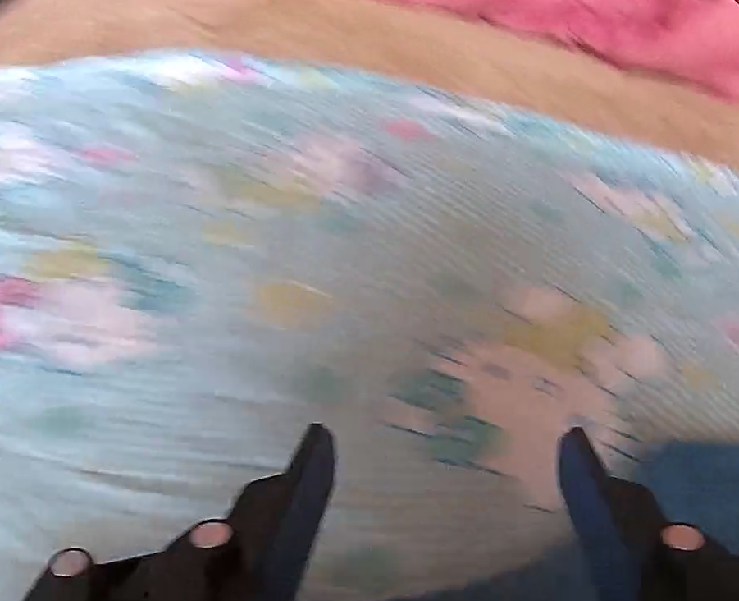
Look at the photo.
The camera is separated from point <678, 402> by 199 millimetres.
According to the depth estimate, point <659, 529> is 71 millimetres from the camera.
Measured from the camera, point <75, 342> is 193 millimetres away.
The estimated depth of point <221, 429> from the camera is 177 millimetres.
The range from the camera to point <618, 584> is 67 millimetres.
